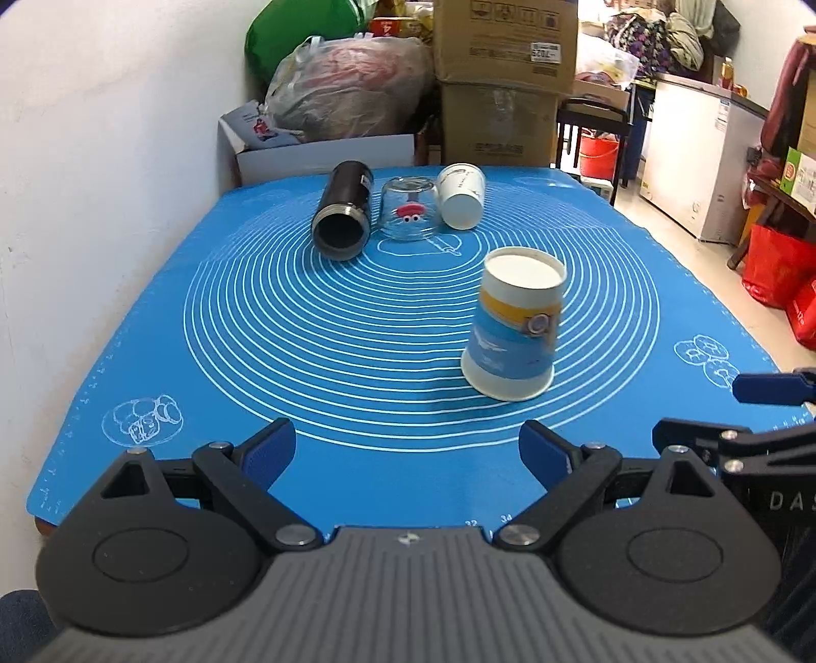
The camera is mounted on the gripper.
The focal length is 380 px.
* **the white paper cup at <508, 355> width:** 5 centimetres
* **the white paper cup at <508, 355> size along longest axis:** 10 centimetres
